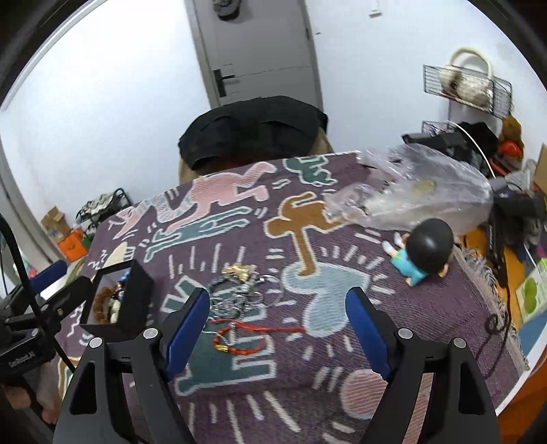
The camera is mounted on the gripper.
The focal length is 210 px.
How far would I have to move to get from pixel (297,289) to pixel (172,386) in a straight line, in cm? Estimated: 20.2 centimeters.
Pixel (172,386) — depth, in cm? The camera is 17.9 centimeters from pixel (172,386).
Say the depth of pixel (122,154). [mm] 1346 millimeters, roughly.
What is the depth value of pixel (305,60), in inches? The camera is 47.7 inches from pixel (305,60).
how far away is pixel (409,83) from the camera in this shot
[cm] It's roughly 56.4 centimeters from the lens.
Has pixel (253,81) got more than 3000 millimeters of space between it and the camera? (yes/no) No.
